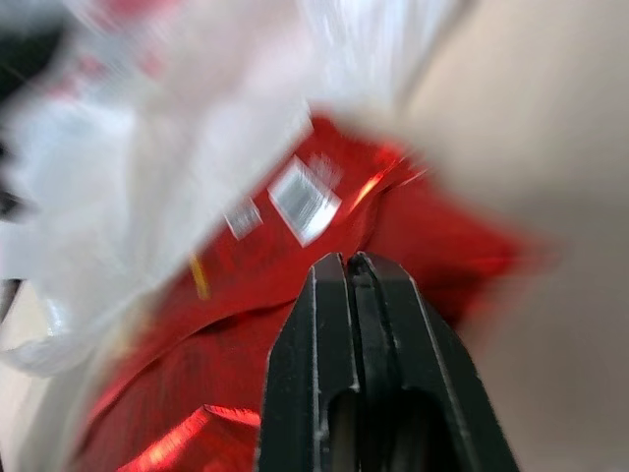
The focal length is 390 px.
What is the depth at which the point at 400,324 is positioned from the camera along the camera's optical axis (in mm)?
63

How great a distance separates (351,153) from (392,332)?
0.08 meters

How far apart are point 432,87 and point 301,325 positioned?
108mm

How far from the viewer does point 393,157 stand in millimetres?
121

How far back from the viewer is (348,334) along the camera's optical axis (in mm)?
61

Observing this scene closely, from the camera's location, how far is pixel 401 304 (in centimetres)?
6.6

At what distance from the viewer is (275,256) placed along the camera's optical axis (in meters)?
0.14

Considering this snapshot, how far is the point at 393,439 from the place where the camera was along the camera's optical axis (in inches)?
2.30

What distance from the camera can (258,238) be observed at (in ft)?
0.49

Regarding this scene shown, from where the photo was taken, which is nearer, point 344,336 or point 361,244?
point 344,336

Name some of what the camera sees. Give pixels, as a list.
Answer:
- red foil (245,324)

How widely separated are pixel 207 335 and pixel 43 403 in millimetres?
215

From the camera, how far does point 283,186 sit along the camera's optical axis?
0.15 m

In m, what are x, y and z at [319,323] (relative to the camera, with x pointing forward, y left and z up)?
(0.064, -0.002, -0.014)

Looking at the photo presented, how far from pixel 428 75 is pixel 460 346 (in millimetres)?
110

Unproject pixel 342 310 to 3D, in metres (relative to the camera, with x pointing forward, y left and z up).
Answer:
(0.066, -0.006, -0.013)

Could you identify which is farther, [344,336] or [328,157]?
[328,157]
